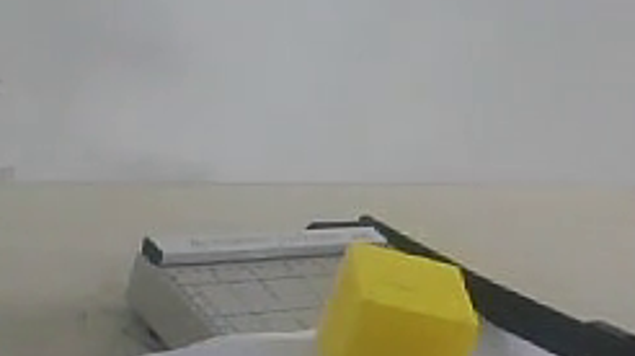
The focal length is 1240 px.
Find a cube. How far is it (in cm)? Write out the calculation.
Pixel: (401, 321)
Endpoints: (325, 314), (471, 355)
Size in pixels = √((471 - 325)² + (355 - 314)²) = 152 px
Actual size ≈ 7.5 cm
Distance from the camera = focal length · actual size / size in pixels = 1240 · 7.5 / 152 = 61.2 cm
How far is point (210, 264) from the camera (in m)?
0.688
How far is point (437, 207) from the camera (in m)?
0.971
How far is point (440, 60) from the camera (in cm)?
94.2
